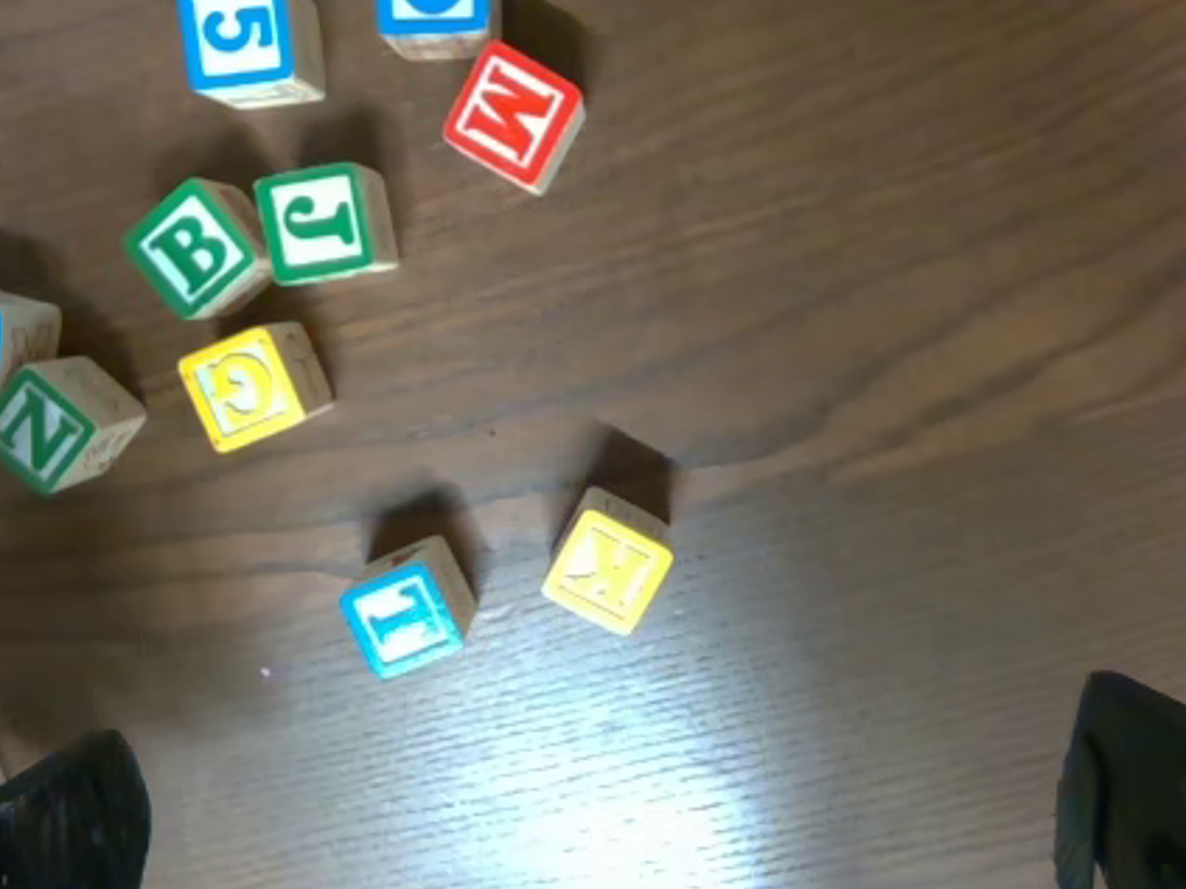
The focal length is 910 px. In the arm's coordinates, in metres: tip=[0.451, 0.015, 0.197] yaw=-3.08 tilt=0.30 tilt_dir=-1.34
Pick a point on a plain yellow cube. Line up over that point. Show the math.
Plain yellow cube: pixel (615, 562)
Going straight down, the gripper lands at: (612, 470)
Offset right in the image ≈ 0.003 m
Offset up in the image ≈ -0.023 m
Image right, in the arm's axes = (cos(yaw), sin(yaw)) = (cos(-3.08), sin(-3.08)) = (-0.998, -0.062)
Image up, in the arm's axes = (-sin(yaw), cos(yaw)) = (0.062, -0.998)
Move = offset right * image right + offset up * image up = 0.003 * (-0.998, -0.062) + (-0.023) * (0.062, -0.998) = (-0.004, 0.023) m
Target = tip + move = (0.451, 0.015) + (-0.004, 0.023) = (0.447, 0.038) m
Length of the move = sqrt((-0.004)^2 + 0.023^2) = 0.023 m
Lined up to begin with (within 0.02 m)? 0.023 >= 0.02, so no
